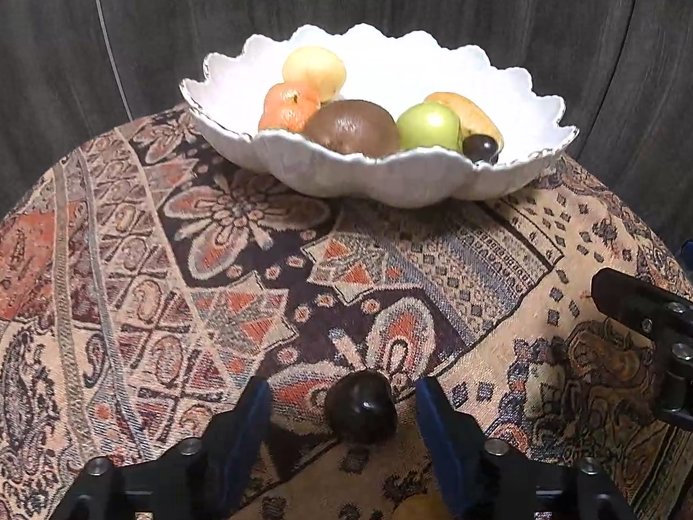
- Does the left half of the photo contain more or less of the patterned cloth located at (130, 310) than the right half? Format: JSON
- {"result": "more"}
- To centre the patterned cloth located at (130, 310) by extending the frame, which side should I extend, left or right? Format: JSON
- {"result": "left"}
